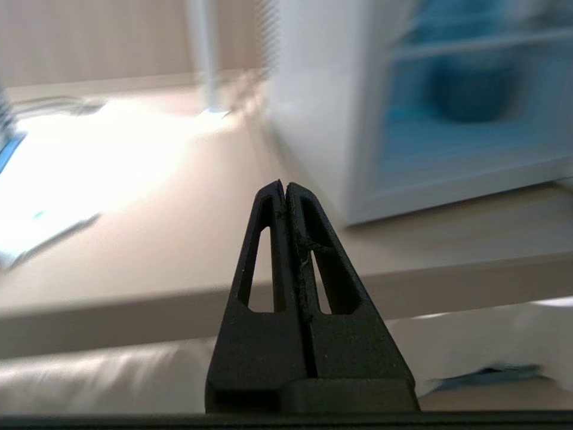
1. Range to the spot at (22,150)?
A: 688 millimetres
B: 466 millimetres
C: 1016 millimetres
A
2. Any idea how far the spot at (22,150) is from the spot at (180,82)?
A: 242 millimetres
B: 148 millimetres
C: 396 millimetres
C
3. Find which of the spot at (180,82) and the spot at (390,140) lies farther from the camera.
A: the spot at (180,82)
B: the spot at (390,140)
A
